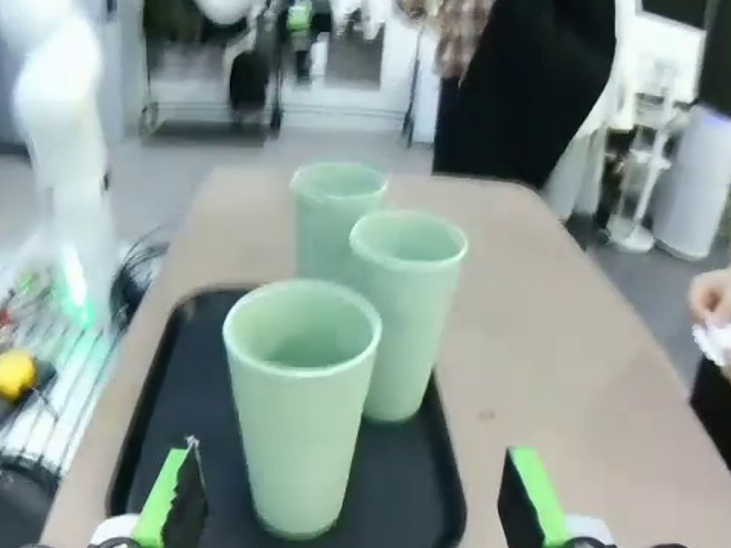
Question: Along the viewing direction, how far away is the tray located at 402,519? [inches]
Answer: 15.0 in

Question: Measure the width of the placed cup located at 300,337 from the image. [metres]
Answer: 0.075 m

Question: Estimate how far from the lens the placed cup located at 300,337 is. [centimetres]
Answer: 35.8 cm

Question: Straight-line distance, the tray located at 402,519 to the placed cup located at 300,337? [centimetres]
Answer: 15.4 cm

